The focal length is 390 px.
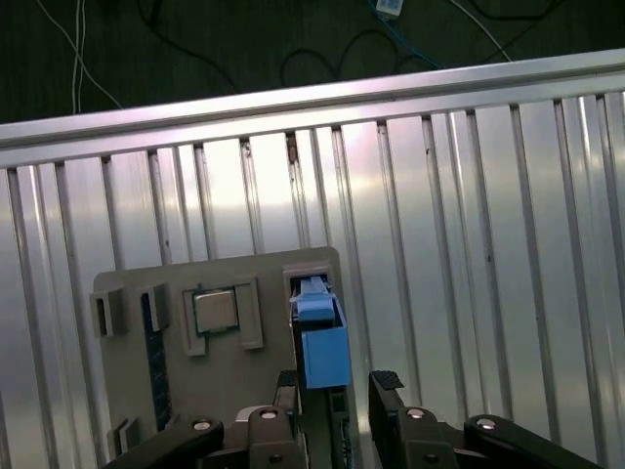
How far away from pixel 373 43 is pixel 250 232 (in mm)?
1052

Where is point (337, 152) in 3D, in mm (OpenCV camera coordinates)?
(24, -76, 341)

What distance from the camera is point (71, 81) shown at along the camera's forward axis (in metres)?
1.16

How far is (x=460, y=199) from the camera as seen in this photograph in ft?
1.12

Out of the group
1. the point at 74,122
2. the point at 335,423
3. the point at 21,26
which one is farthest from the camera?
the point at 21,26

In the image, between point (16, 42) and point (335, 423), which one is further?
point (16, 42)

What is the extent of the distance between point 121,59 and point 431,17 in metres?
0.95

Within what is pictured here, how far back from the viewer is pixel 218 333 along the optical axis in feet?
1.06

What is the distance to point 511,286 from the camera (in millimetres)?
341

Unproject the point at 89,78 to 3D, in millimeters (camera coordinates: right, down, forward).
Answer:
(-667, -484, 1158)

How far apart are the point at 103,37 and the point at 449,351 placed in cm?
131.1

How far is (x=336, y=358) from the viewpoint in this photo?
0.18 metres

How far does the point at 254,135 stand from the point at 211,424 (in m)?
0.27

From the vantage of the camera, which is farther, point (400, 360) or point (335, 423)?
point (400, 360)

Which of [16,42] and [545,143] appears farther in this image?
[16,42]

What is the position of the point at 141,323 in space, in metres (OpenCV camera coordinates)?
(-0.131, 0.066, 0.298)

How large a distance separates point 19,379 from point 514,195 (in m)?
0.46

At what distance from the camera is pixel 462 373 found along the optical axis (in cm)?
34.1

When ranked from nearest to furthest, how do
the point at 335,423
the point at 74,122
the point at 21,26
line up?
the point at 335,423
the point at 74,122
the point at 21,26

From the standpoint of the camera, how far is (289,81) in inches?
45.85

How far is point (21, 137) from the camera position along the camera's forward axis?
32.7 centimetres

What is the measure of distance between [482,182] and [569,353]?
17.1 centimetres

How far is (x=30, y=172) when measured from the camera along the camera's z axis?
1.078ft
